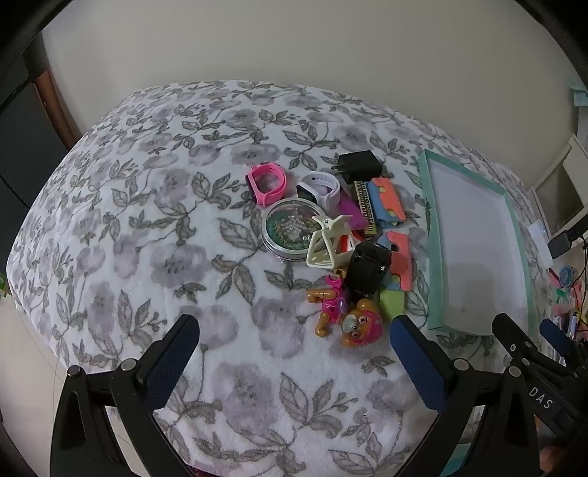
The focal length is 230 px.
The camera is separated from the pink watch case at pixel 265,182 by 289 millimeters.
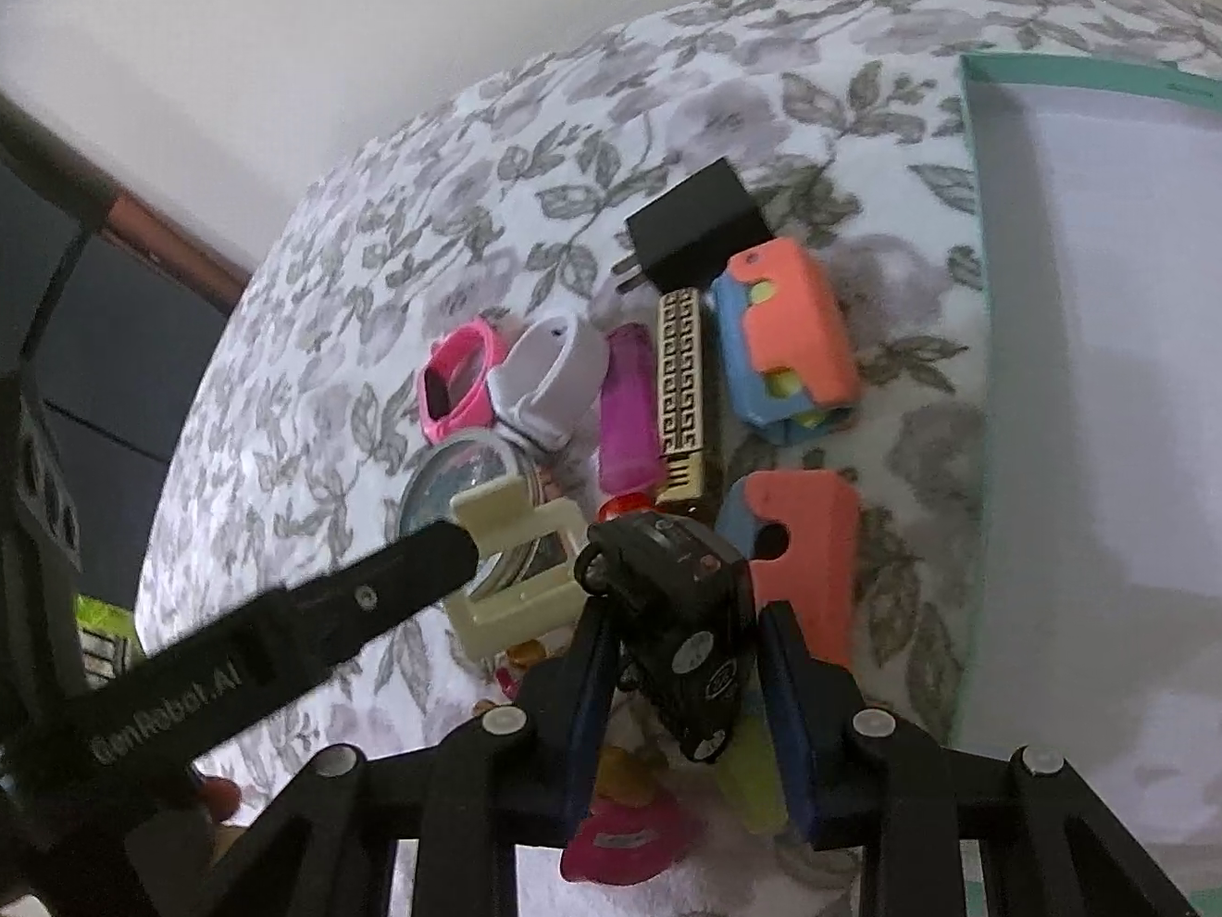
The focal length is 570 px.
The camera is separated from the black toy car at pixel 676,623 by 102 millimeters.
